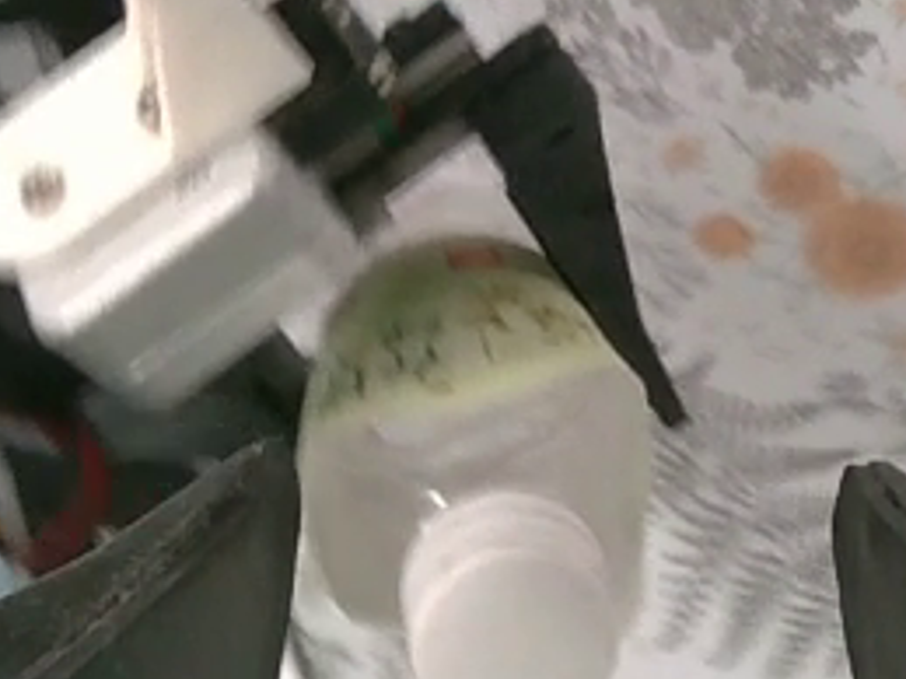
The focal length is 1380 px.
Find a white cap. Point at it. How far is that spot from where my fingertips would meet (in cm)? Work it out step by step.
Where the fingertips would meet: at (564, 486), depth ≈ 14.9 cm
White cap: at (508, 579), depth ≈ 18.8 cm
Forward = object depth − fingertip depth = 18.8 − 14.9 = 3.9 cm
Right of the fingertips ≈ -0.8 cm
Down from the fingertips ≈ 1.8 cm
Total distance = √(forward² + right² + down²) = √(3.9² + (-0.8)² + 1.8²) = 4.4 cm
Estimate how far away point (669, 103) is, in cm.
58.5
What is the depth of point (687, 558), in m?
0.483
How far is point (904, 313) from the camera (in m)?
0.515
